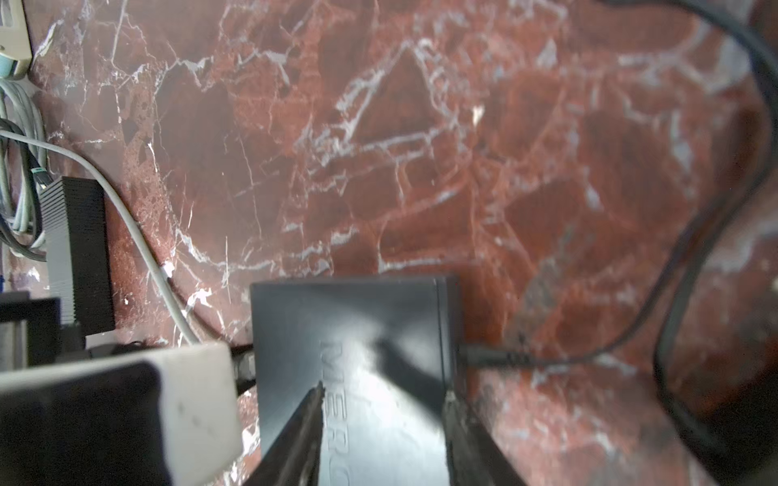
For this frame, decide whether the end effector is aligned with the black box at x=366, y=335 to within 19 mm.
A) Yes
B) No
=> A
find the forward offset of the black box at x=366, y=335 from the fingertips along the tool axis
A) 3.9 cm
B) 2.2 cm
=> B
